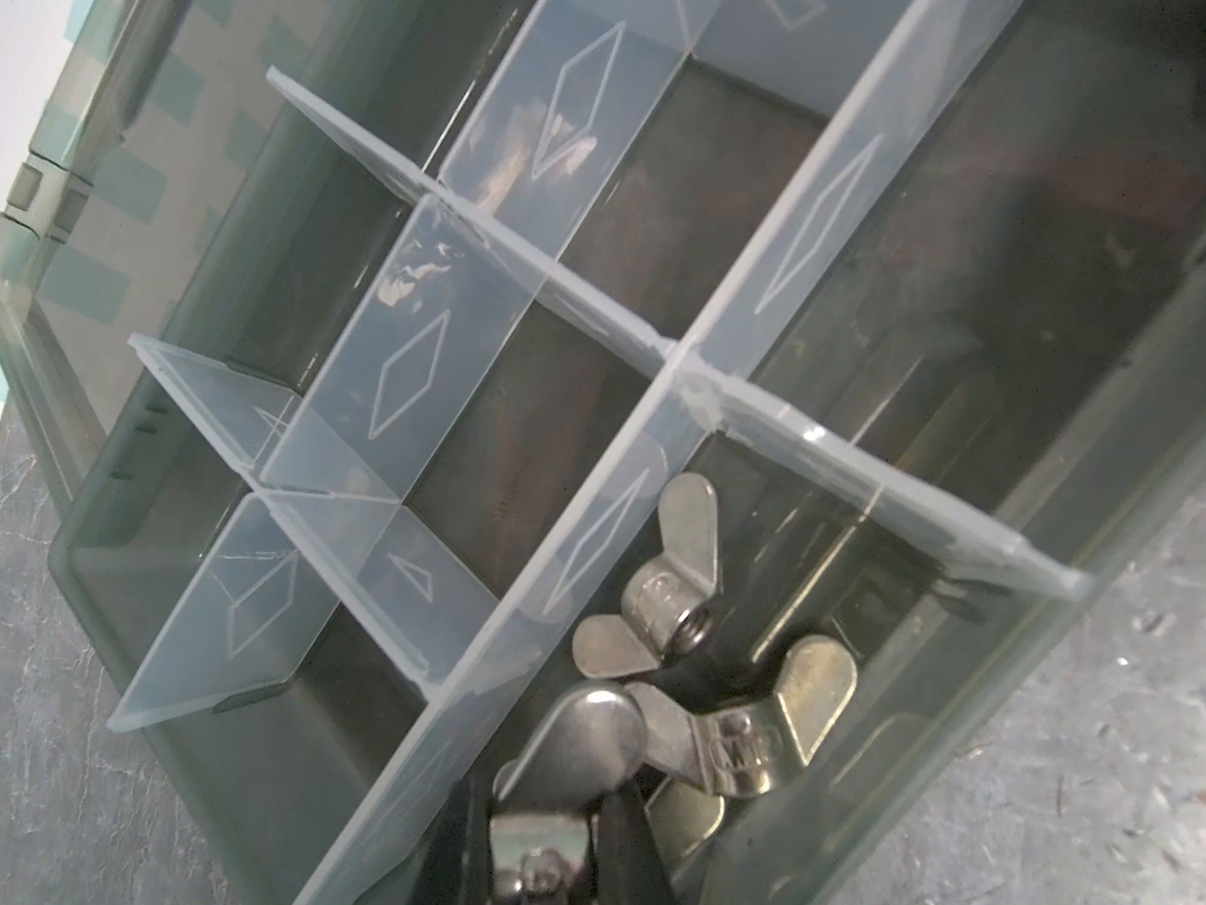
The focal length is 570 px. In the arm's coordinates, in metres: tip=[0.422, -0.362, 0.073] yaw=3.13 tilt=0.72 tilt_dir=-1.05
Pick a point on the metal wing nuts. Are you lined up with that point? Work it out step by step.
Metal wing nuts: at (678, 565)
Going straight down, the gripper lands at: (540, 821)
Error right in the picture ≈ 0.017 m
Error up in the picture ≈ 0.039 m
Picture right, in the arm's axes = (cos(yaw), sin(yaw)) = (cos(3.13), sin(3.13)) = (-1.000, 0.012)
Picture up, in the arm's axes = (-sin(yaw), cos(yaw)) = (-0.012, -1.000)
Move = error right × picture right + error up × picture up = 0.017 × (-1.000, 0.012) + 0.039 × (-0.012, -1.000) = (-0.017, -0.039) m
Goal = tip + move = (0.422, -0.362) + (-0.017, -0.039) = (0.405, -0.401) m
Distance to move = √((-0.017)² + (-0.039)²) = 0.043 m
Lined up (within 0.02 m)? 0.043 ≥ 0.02, so no
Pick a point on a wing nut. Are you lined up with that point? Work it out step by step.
Wing nut: at (586, 729)
Going straight down, the gripper lands at: (540, 821)
Error right in the picture ≈ 0.011 m
Error up in the picture ≈ 0.016 m
Picture right, in the arm's axes = (cos(yaw), sin(yaw)) = (cos(3.13), sin(3.13)) = (-1.000, 0.012)
Picture up, in the arm's axes = (-sin(yaw), cos(yaw)) = (-0.012, -1.000)
Move = error right × picture right + error up × picture up = 0.011 × (-1.000, 0.012) + 0.016 × (-0.012, -1.000) = (-0.011, -0.016) m
Goal = tip + move = (0.422, -0.362) + (-0.011, -0.016) = (0.411, -0.378) m
Distance to move = √((-0.011)² + (-0.016)²) = 0.019 m
Lined up (within 0.02 m)? 0.019 < 0.02, so yes
